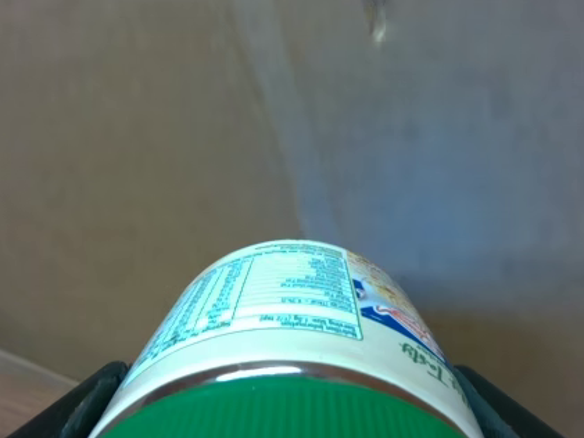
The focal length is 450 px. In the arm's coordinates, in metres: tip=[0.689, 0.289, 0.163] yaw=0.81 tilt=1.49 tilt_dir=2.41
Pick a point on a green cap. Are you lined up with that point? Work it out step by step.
Green cap: at (261, 424)
Going straight down, the gripper lands at: (291, 387)
Offset right in the image ≈ 0.004 m
Offset up in the image ≈ -0.029 m
Image right, in the arm's axes = (cos(yaw), sin(yaw)) = (cos(0.81), sin(0.81)) = (0.689, 0.724)
Image up, in the arm's axes = (-sin(yaw), cos(yaw)) = (-0.724, 0.689)
Move = offset right × image right + offset up × image up = 0.004 × (0.689, 0.724) + (-0.029) × (-0.724, 0.689) = (0.024, -0.017) m
Target = tip + move = (0.689, 0.289) + (0.024, -0.017) = (0.713, 0.272) m
Length of the move = √(0.024² + (-0.017)²) = 0.029 m
Lined up (within 0.02 m)? 0.029 ≥ 0.02, so no
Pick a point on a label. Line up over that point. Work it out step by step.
Label: at (294, 302)
Going straight down, the gripper lands at: (291, 387)
Offset right in the image ≈ 0.007 m
Offset up in the image ≈ -0.003 m
Image right, in the arm's axes = (cos(yaw), sin(yaw)) = (cos(0.81), sin(0.81)) = (0.689, 0.724)
Image up, in the arm's axes = (-sin(yaw), cos(yaw)) = (-0.724, 0.689)
Move = offset right × image right + offset up × image up = 0.007 × (0.689, 0.724) + (-0.003) × (-0.724, 0.689) = (0.007, 0.003) m
Target = tip + move = (0.689, 0.289) + (0.007, 0.003) = (0.696, 0.292) m
Length of the move = √(0.007² + 0.003²) = 0.008 m
Lined up to begin with (within 0.02 m)? 0.008 < 0.02, so yes
